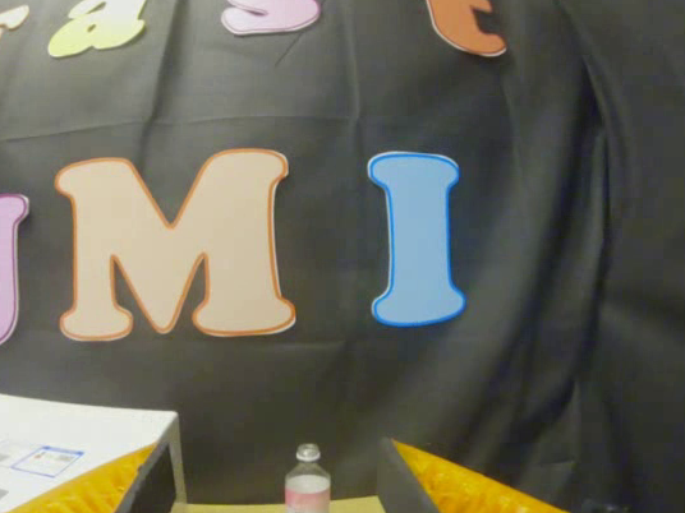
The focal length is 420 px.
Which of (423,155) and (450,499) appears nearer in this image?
(450,499)

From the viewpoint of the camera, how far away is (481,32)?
71.2 centimetres

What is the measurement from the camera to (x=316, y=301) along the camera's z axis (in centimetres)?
59.1

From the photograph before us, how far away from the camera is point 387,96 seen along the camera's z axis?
0.651 metres

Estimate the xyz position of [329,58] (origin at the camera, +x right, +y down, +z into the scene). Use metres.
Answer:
(-0.010, -0.394, 0.645)

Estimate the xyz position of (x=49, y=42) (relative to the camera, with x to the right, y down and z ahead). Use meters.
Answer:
(-0.572, -0.525, 0.577)

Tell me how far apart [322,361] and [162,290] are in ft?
0.858

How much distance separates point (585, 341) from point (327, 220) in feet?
1.987

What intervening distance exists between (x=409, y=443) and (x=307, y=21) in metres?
0.862

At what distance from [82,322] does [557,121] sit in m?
0.960

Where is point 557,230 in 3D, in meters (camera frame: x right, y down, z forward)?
(0.414, -0.061, 0.711)

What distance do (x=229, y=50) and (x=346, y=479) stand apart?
2.782 feet

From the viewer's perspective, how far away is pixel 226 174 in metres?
0.586

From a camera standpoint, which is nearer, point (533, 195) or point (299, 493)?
point (299, 493)

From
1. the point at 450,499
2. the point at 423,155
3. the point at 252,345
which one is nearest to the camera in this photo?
the point at 450,499

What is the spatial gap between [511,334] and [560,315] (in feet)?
0.458

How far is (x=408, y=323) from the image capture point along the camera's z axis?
0.620m

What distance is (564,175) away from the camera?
0.715 meters

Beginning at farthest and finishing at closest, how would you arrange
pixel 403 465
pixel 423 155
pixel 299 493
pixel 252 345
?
1. pixel 423 155
2. pixel 252 345
3. pixel 299 493
4. pixel 403 465

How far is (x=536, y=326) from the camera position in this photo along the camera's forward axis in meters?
0.695

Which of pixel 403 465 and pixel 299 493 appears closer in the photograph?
pixel 403 465

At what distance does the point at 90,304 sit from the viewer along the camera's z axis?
20.63 inches

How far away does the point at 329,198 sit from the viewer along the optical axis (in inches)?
24.08
